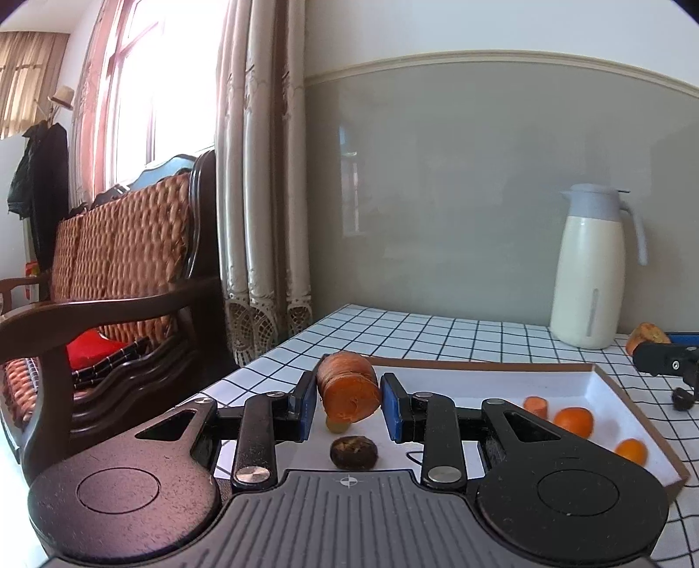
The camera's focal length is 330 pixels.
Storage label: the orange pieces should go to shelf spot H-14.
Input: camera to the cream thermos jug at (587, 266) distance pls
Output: About 413 mm
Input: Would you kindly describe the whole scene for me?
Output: A black two-fingered gripper is holding a brownish-orange item in a bright room. Below it are a white tray with a brown rim and several rounded pieces, and a cream jug stands further back. A padded seat with dark wooden arms and some tall curtains are on the left.
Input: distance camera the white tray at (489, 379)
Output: About 330 mm
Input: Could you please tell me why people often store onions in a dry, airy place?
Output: Dry, moving air helps keep onions from rotting or sprouting.
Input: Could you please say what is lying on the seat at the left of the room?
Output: A red and black cushion-like item
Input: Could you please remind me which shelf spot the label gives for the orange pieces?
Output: H-14
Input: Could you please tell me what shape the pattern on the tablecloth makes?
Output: Squares in a grid
